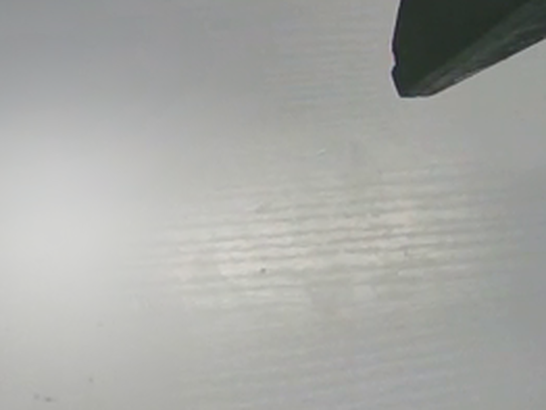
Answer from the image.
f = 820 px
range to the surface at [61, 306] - 30.0 cm
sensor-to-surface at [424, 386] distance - 31.6 cm
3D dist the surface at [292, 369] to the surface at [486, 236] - 8.7 cm
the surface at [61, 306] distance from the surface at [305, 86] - 12.3 cm
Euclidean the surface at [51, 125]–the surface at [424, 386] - 16.8 cm
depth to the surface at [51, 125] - 30.0 cm
